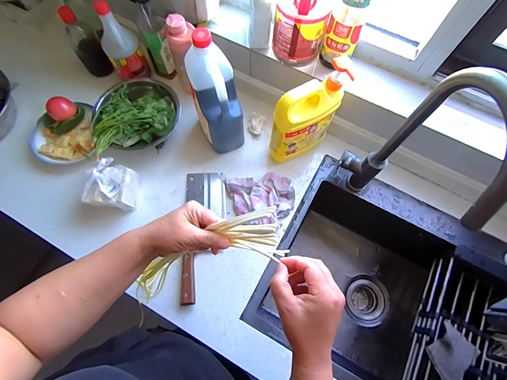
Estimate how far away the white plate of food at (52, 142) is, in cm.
65.6
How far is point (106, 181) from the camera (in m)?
0.549
